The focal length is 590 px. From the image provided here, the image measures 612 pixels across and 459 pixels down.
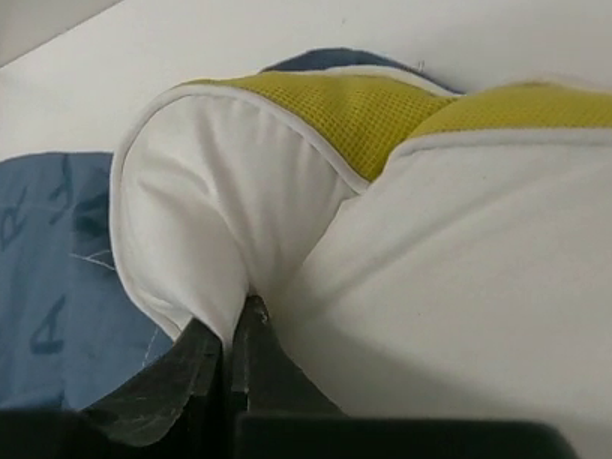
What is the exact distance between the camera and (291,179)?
0.490ft

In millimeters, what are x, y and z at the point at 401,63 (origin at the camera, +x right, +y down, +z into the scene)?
(46, -81, 293)

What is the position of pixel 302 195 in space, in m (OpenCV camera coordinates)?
(-0.001, -0.009, 0.150)

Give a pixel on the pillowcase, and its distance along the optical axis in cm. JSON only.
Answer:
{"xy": [27, 285], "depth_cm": 48.5}

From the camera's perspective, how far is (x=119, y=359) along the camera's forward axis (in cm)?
37.3

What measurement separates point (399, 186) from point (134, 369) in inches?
10.40

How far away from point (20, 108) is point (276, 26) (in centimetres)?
37.5

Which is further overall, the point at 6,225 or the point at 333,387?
the point at 6,225

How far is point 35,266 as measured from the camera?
1.592 ft

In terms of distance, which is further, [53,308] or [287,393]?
[53,308]

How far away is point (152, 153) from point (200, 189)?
1.8 centimetres

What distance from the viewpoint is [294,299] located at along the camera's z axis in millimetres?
147

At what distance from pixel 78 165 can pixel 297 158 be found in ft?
1.26

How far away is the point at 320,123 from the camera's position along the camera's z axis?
0.15 metres

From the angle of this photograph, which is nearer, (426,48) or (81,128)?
(426,48)

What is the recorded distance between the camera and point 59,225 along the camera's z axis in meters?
0.48

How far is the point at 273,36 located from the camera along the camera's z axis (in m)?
0.36

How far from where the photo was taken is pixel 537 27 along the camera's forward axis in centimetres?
25.5
